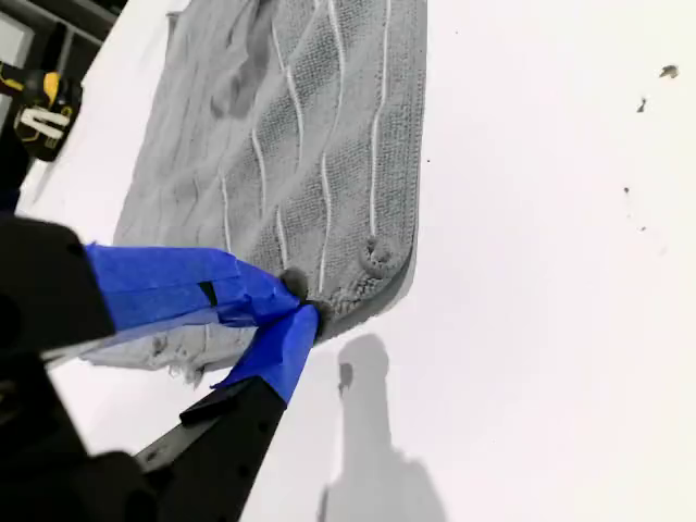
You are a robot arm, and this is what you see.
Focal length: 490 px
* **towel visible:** yes
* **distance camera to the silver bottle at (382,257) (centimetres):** can't see any silver bottle
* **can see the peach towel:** no
